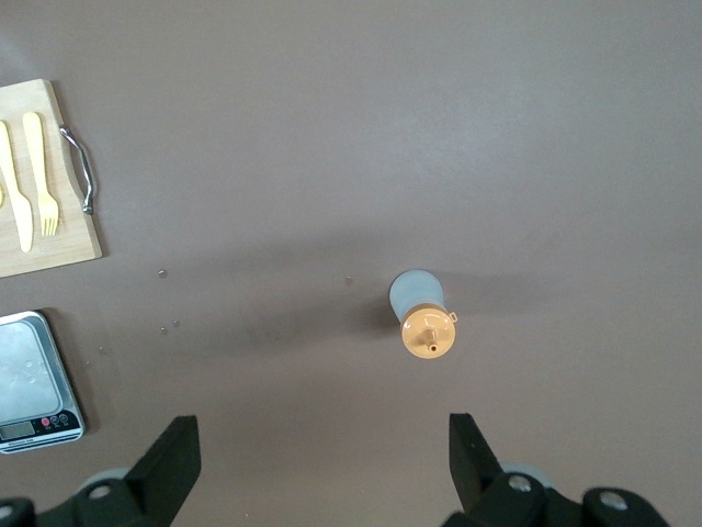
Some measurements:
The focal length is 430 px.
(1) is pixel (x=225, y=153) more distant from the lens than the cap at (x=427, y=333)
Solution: yes
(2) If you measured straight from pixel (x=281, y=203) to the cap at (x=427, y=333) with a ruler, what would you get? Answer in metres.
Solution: roughly 0.267 metres
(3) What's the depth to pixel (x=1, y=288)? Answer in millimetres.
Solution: roughly 612 millimetres
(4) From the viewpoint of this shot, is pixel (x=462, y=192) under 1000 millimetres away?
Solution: yes
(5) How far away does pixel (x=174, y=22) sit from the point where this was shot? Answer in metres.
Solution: roughly 0.530 metres
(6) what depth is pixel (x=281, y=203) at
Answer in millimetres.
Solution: roughly 564 millimetres
